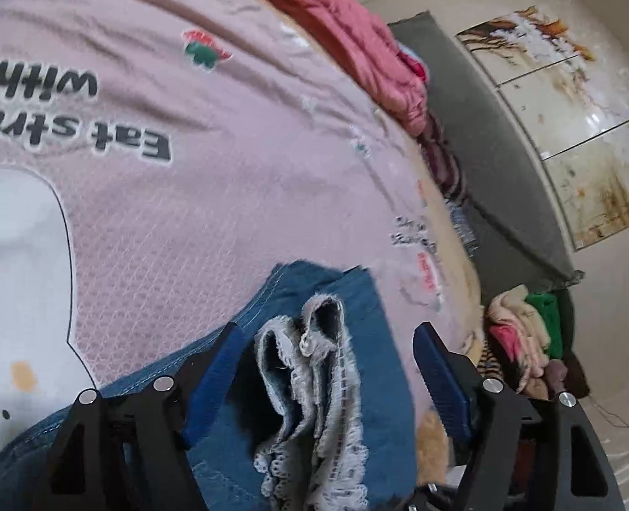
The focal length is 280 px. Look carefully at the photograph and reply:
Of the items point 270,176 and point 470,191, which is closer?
point 270,176

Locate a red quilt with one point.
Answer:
(364, 42)

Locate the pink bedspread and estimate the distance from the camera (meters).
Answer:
(189, 202), 0.152 meters

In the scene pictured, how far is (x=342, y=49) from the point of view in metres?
0.599

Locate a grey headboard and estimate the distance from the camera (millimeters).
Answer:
[488, 156], 1333 millimeters

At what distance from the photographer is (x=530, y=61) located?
3.940 feet

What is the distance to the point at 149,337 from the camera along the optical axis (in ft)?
0.351

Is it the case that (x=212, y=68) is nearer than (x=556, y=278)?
Yes

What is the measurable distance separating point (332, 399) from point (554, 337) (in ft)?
4.108

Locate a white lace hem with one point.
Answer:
(314, 406)

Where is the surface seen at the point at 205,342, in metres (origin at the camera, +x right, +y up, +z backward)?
(-0.054, -0.043, -0.128)

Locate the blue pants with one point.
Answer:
[374,345]

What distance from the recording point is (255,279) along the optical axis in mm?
176

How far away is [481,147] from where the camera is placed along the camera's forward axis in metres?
1.349

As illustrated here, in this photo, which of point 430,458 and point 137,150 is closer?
point 137,150

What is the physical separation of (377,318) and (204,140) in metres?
0.195

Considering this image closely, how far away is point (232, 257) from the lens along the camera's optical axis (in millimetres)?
166

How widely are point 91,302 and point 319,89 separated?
384mm

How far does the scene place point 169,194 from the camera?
141 millimetres

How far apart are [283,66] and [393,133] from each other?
450mm

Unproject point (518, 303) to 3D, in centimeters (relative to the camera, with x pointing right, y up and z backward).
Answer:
(86.5, -20.5, -96.6)

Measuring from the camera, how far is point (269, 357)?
4.96 inches
